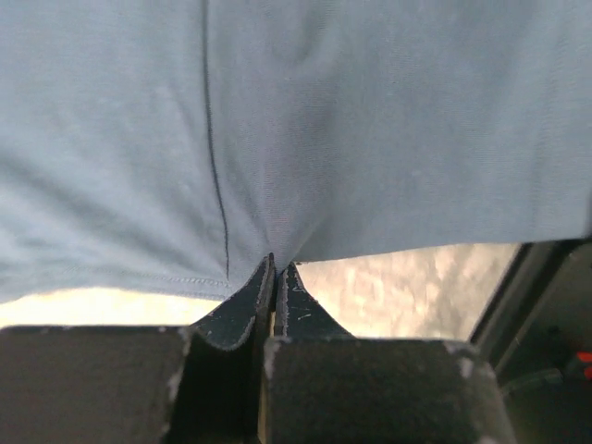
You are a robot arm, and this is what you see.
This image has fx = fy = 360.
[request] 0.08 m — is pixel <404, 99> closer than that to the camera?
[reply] no
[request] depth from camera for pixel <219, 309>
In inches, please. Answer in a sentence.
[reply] Along the camera's viewing axis, pixel <219, 309> is 4 in out.
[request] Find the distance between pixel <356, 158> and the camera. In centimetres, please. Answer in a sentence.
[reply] Pixel <356, 158> is at a depth of 16 cm.
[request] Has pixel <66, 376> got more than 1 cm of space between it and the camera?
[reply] yes
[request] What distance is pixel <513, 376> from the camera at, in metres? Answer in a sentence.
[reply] Relative to the camera, pixel <513, 376> sits at a depth of 0.19 m.
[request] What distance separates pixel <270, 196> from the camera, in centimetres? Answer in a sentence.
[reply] The camera is separated from pixel <270, 196> by 16 cm.
